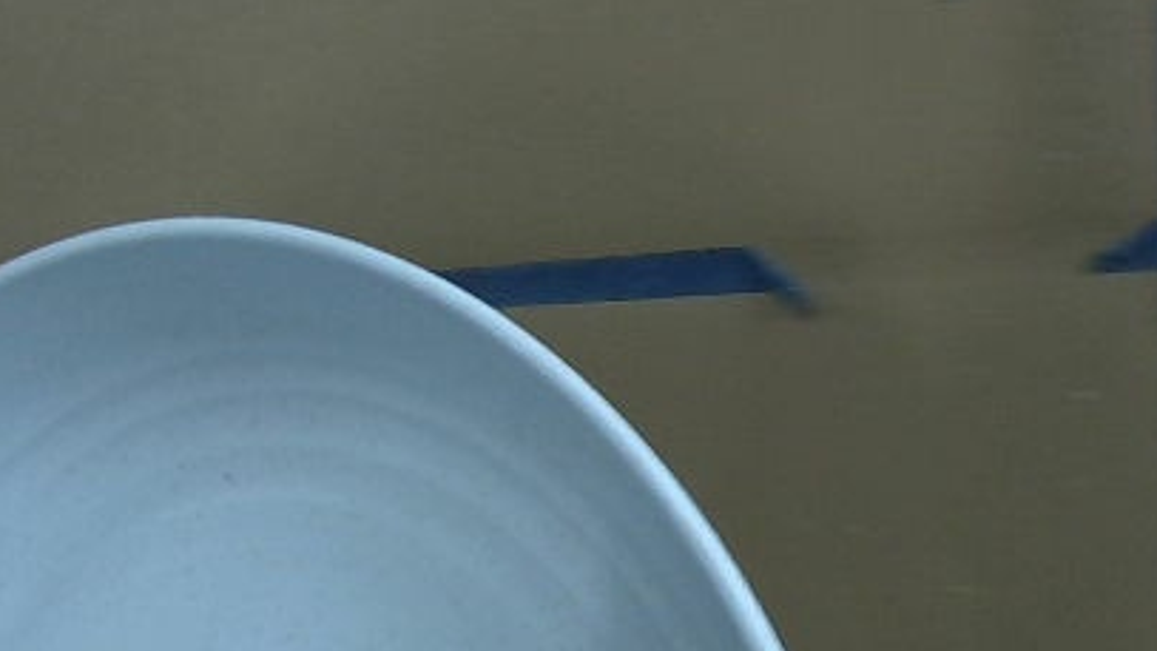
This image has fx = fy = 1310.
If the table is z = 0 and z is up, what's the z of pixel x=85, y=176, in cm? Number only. 0.0
